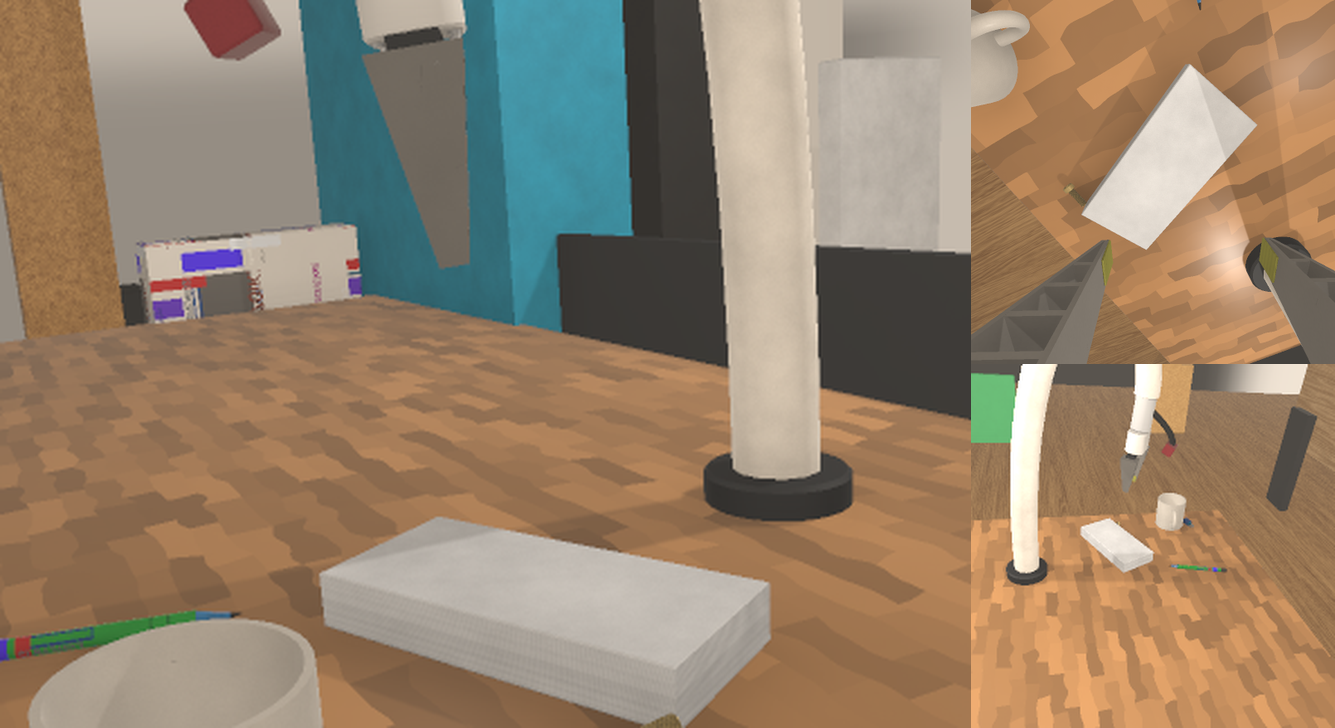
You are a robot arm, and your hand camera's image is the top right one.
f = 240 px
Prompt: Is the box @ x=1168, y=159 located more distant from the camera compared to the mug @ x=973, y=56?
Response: yes

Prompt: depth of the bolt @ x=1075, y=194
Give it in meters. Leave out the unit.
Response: 0.288

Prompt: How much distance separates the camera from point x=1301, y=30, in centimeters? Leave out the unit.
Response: 23.1

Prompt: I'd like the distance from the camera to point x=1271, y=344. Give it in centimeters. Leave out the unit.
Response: 43.8

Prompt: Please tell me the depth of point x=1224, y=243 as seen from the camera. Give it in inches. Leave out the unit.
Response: 13.2

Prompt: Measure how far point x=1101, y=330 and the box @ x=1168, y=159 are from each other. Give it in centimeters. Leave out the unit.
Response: 144.3

